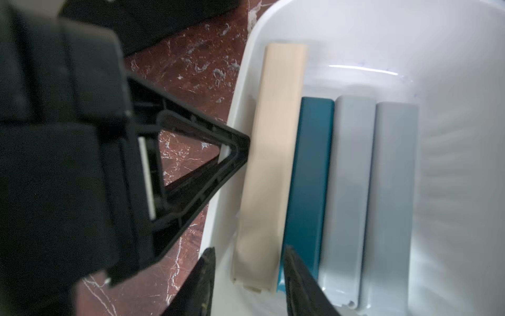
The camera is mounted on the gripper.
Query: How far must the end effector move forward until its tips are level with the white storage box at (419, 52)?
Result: approx. 9 centimeters
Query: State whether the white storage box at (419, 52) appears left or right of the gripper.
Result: right
